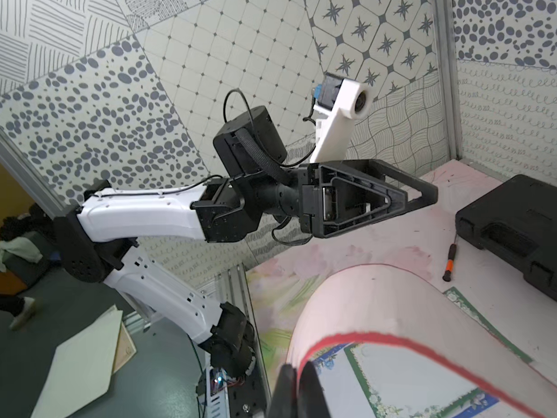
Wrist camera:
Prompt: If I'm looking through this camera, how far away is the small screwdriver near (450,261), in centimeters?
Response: About 62.2 cm.

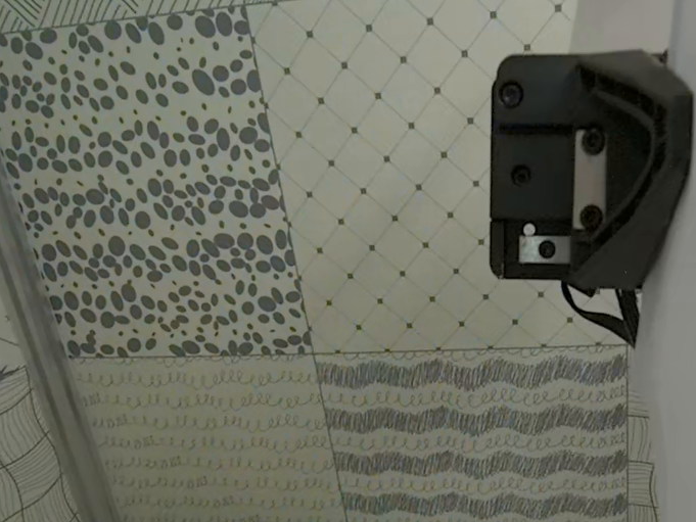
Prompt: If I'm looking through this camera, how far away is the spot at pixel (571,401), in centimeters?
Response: About 71.7 cm.

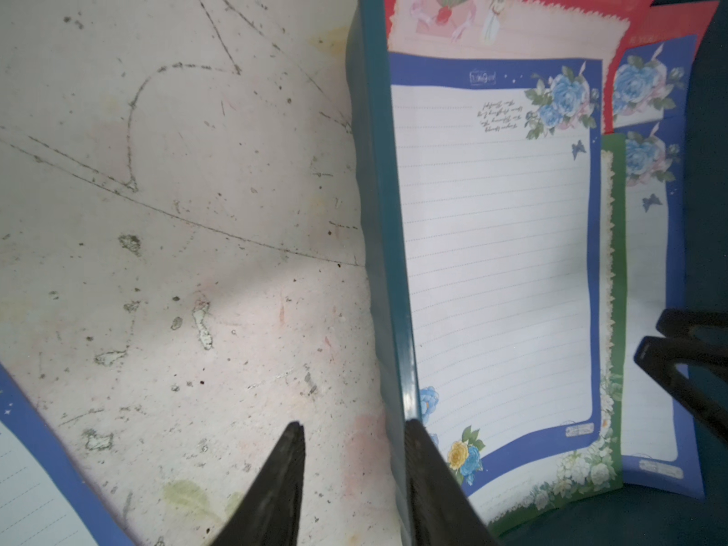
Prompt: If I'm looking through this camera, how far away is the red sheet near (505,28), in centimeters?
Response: About 16.7 cm.

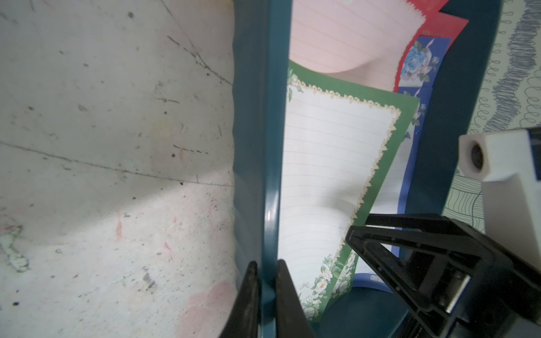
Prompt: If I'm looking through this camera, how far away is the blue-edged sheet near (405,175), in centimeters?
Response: About 22.7 cm.

